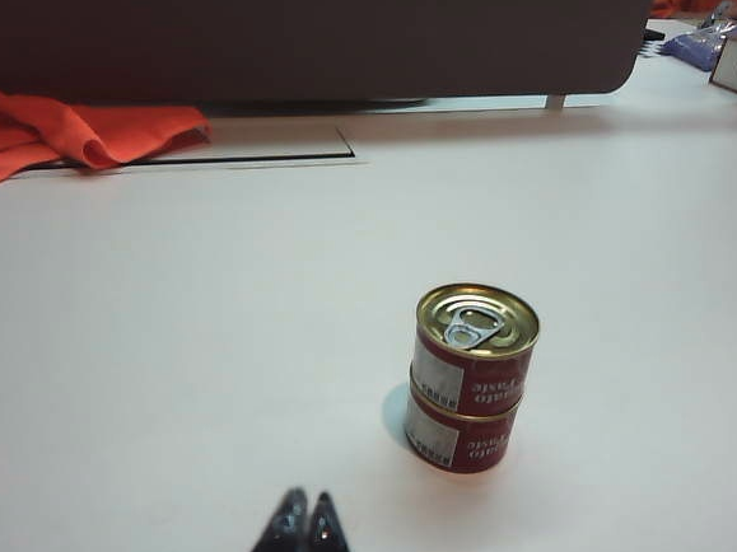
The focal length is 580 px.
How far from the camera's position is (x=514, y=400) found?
0.836ft

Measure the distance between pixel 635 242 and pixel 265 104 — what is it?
46.3cm

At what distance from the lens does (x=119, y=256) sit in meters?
0.418

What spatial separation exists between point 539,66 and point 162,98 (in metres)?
0.461

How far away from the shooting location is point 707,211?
543 mm

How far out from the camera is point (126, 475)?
0.263 metres

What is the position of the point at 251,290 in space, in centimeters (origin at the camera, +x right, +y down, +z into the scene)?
(-8.0, 1.0, 39.1)

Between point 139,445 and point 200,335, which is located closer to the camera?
point 139,445

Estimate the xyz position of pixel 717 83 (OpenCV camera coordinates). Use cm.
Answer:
(57.8, -32.0, 96.7)

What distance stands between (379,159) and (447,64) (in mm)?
188

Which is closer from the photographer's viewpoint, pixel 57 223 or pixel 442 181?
pixel 57 223

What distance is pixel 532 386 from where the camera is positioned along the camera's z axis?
1.079ft

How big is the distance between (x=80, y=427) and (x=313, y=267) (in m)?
0.189

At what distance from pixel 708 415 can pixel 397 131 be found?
1.529 feet

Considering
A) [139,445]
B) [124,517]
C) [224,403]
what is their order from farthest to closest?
[224,403] > [139,445] > [124,517]

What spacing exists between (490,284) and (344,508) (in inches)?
8.36

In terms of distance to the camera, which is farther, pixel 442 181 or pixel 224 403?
pixel 442 181

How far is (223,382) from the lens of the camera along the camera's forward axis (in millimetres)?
317

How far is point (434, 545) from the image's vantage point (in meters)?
0.243

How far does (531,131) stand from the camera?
0.712 m

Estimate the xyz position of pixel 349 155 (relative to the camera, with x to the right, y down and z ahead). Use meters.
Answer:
(-0.020, -0.127, 0.610)

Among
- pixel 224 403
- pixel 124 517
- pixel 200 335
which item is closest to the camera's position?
pixel 124 517

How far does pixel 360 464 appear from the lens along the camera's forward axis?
0.275 m
